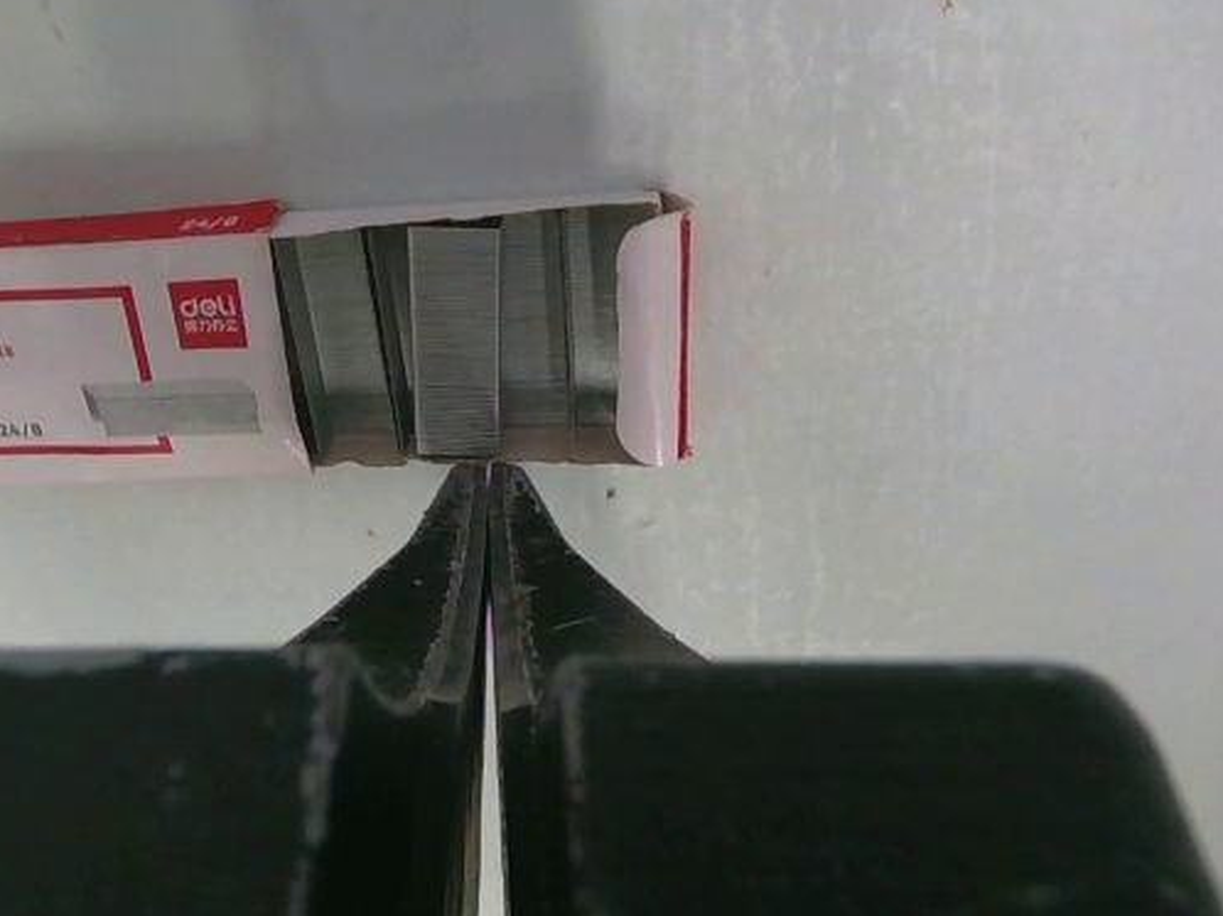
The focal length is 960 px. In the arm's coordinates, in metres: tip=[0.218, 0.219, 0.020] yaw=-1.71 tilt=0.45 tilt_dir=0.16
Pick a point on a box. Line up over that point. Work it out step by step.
Box: at (89, 347)
Spot straight below the gripper: (494, 467)
Error right in the picture ≈ -0.057 m
Error up in the picture ≈ 0.024 m
Picture right, in the arm's axes = (cos(yaw), sin(yaw)) = (cos(-1.71), sin(-1.71)) = (-0.139, -0.990)
Picture up, in the arm's axes = (-sin(yaw), cos(yaw)) = (0.990, -0.139)
Move = error right × picture right + error up × picture up = -0.057 × (-0.139, -0.990) + 0.024 × (0.990, -0.139) = (0.032, 0.053) m
Target = tip + move = (0.218, 0.219) + (0.032, 0.053) = (0.250, 0.272) m
Length of the move = √(0.032² + 0.053²) = 0.062 m
Lined up already (within 0.02 m)? 0.062 ≥ 0.02, so no
